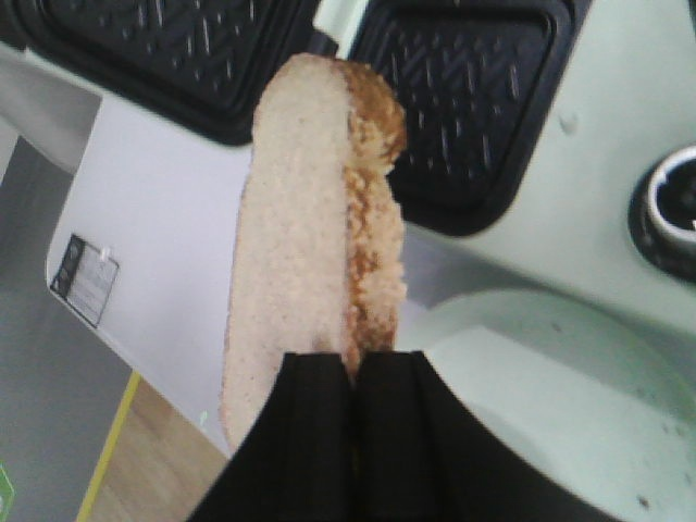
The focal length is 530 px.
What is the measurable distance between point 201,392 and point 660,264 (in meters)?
0.344

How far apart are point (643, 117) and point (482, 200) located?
0.237 ft

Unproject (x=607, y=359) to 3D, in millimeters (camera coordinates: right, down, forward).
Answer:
(125, 53, 257)

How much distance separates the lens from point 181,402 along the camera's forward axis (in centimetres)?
44.5

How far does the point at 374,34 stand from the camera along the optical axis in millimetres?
321

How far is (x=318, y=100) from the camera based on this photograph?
12.9 centimetres

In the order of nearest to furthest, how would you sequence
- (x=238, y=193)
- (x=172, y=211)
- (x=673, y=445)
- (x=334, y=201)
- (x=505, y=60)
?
(x=334, y=201) < (x=673, y=445) < (x=505, y=60) < (x=238, y=193) < (x=172, y=211)

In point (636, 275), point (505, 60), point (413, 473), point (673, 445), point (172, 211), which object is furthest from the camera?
point (172, 211)

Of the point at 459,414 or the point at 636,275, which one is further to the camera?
the point at 636,275

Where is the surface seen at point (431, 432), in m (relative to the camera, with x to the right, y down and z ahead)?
(0.014, 0.029, 0.084)

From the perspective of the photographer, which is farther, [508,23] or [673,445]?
[508,23]

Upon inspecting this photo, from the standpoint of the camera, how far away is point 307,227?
0.131 meters

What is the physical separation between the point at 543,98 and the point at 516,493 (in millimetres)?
211

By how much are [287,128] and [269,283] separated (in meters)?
0.041

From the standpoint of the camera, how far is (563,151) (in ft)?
0.768

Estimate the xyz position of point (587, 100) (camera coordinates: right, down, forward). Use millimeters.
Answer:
(104, -63, 232)

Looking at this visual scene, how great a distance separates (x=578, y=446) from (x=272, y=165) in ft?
0.682

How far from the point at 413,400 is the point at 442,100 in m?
0.217

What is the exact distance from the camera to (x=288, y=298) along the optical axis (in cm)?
13.7

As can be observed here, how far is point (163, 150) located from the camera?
54.5 cm

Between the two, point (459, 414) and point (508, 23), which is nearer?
point (459, 414)

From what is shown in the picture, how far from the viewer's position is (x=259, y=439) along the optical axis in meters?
0.083

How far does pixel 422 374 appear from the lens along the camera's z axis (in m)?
0.101
